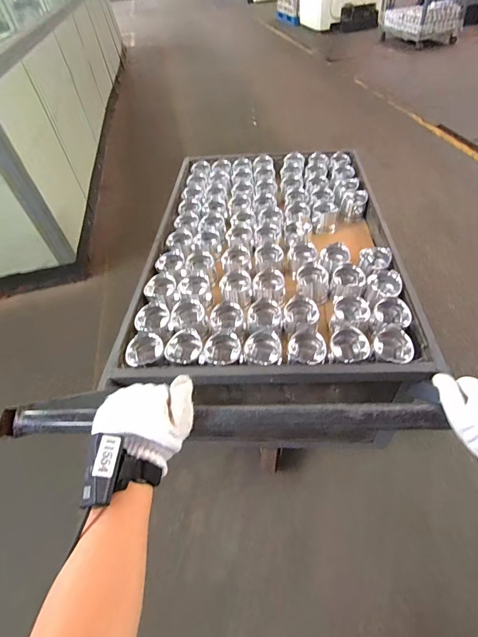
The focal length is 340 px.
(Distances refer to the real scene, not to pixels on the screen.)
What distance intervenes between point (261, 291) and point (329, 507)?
2.628 ft

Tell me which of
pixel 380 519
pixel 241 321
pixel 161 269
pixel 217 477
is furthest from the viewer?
pixel 217 477

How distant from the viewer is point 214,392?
902 mm

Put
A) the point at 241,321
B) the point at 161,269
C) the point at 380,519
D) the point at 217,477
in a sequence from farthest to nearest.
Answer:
the point at 217,477 → the point at 380,519 → the point at 161,269 → the point at 241,321

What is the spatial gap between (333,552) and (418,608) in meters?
0.256

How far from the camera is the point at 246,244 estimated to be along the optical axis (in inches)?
43.75

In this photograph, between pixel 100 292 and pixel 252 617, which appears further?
pixel 100 292

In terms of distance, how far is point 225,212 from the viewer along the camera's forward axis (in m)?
1.228

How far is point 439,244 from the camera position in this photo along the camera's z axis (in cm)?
192.6

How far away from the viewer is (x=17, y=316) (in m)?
1.850

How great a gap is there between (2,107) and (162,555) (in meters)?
1.885

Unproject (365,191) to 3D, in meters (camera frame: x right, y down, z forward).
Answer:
(0.473, -0.479, 1.218)

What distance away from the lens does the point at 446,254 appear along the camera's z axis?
1.896 metres

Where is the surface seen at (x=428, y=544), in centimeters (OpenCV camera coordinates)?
(60.0, 70.4, 109.9)

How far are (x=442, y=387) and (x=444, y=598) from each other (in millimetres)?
977

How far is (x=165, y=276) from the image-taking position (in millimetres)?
983

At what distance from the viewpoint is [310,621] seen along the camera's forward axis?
3.459 feet

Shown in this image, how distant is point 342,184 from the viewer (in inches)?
50.26

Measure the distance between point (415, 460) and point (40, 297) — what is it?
1.902 m

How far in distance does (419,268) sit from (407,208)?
40.2 cm

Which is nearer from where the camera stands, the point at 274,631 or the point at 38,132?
the point at 274,631

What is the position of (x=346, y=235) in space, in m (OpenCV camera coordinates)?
(0.378, -0.294, 1.160)
